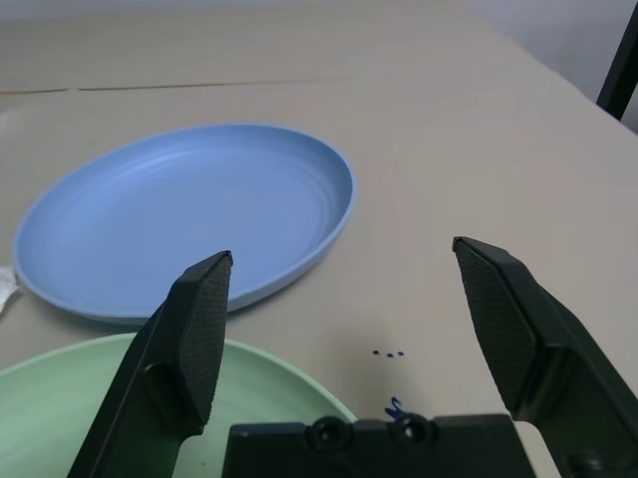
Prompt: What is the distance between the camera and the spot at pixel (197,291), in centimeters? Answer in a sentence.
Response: The camera is separated from the spot at pixel (197,291) by 9.7 cm.

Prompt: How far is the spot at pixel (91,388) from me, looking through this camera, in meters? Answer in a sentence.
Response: The spot at pixel (91,388) lies at roughly 0.165 m from the camera.

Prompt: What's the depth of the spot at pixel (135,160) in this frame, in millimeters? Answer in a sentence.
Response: The estimated depth of the spot at pixel (135,160) from the camera is 289 mm.

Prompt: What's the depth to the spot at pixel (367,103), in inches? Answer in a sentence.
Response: The estimated depth of the spot at pixel (367,103) from the camera is 15.1 in.

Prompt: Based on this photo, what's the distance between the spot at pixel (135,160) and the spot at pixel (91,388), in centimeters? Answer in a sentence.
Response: Measured point to point, the spot at pixel (135,160) and the spot at pixel (91,388) are 17.8 cm apart.

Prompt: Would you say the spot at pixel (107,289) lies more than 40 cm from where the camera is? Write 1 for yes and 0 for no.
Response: 0

